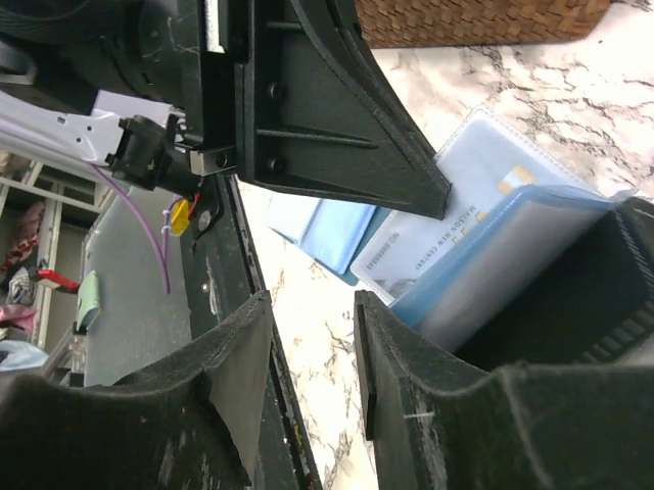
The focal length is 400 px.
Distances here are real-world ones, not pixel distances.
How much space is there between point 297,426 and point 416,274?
24.5 cm

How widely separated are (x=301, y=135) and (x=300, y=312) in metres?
0.26

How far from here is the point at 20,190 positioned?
96.01 inches

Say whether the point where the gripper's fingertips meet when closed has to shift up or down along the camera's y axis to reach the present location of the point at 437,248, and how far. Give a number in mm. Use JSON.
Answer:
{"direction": "up", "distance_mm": 19}

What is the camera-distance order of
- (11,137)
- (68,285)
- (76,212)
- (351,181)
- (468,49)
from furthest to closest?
(76,212)
(68,285)
(11,137)
(468,49)
(351,181)

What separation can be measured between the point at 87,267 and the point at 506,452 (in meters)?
1.10

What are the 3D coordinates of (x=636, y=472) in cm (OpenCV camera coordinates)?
(2.2, 1.6, 2.8)

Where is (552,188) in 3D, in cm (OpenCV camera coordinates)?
(7.6, -2.1, 13.7)

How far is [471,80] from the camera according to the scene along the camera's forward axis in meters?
0.32

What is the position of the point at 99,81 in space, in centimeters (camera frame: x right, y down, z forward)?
(-11.6, -8.4, 19.9)

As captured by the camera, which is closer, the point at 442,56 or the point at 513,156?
the point at 513,156

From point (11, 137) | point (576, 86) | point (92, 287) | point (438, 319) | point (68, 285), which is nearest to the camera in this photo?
point (438, 319)

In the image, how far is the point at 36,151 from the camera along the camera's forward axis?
0.76m

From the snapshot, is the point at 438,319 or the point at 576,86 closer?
the point at 438,319

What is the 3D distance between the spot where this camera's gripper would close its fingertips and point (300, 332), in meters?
0.24

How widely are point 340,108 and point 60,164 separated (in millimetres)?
847

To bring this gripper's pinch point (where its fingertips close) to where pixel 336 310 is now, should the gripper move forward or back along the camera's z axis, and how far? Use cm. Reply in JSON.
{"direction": "forward", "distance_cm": 21.0}

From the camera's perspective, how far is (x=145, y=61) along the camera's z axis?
0.560ft

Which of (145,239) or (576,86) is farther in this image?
(145,239)

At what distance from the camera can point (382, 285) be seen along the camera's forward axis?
18.5 cm

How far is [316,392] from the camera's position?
35.0 centimetres

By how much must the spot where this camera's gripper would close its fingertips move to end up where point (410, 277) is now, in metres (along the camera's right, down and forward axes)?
(0.041, -0.007, 0.029)

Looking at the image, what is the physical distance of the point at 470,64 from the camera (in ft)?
1.07

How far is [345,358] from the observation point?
0.34 metres

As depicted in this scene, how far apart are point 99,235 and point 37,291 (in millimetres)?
1596

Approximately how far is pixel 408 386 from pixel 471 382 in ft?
0.04

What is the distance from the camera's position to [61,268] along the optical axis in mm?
2374
